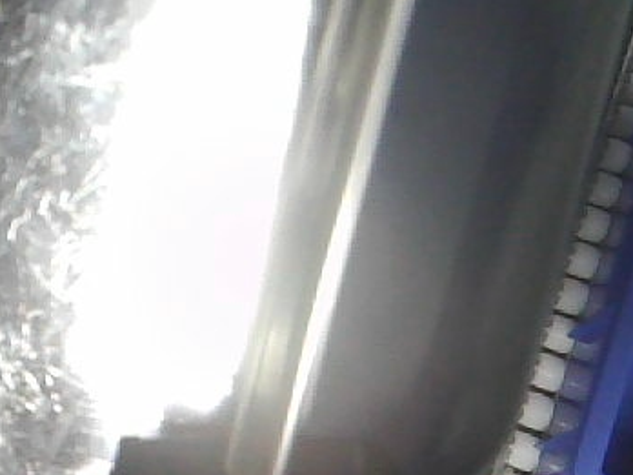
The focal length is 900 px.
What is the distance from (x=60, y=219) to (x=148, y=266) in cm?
1.8

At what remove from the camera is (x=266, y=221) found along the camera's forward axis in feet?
0.528

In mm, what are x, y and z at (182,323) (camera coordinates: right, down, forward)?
(-24, 15, 161)

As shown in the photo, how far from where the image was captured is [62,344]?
0.160m

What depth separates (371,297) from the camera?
0.151 metres

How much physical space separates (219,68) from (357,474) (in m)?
0.083

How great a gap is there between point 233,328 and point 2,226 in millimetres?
45

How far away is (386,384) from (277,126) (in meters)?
0.049

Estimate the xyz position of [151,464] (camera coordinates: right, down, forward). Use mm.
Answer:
(-18, 26, 100)

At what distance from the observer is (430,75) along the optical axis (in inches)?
5.80

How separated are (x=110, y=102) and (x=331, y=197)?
0.042m

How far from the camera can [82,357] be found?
0.161 m

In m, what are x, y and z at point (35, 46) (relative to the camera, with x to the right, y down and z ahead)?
(-0.049, -0.033, 0.155)

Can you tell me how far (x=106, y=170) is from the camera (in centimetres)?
15.8

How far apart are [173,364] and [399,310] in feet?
0.140

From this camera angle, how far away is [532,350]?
15.6 centimetres

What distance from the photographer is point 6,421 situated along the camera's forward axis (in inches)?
6.35

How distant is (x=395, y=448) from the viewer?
0.498 feet
